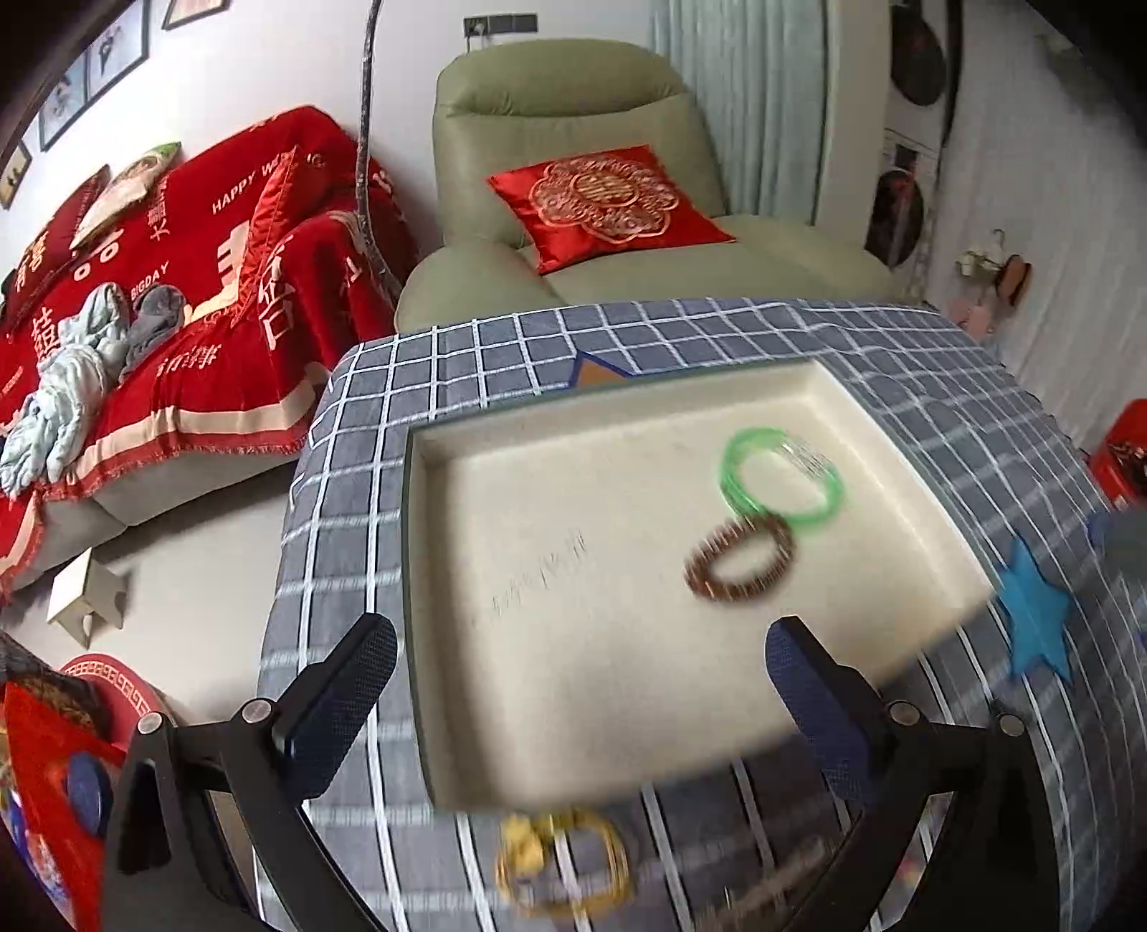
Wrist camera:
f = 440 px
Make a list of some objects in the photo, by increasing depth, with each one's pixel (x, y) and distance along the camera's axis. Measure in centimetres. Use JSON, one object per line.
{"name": "yellow bracelet", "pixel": [521, 857], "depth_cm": 12.7}
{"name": "white shallow box", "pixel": [560, 652], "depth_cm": 18.9}
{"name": "brown bead bracelet", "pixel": [698, 578], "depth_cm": 19.6}
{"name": "green bracelet", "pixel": [747, 441], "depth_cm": 26.9}
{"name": "red embroidered pillow", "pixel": [299, 183], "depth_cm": 61.1}
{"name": "green leather armchair", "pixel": [838, 264], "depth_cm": 69.3}
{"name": "red embroidered pillow", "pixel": [577, 208], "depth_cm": 74.2}

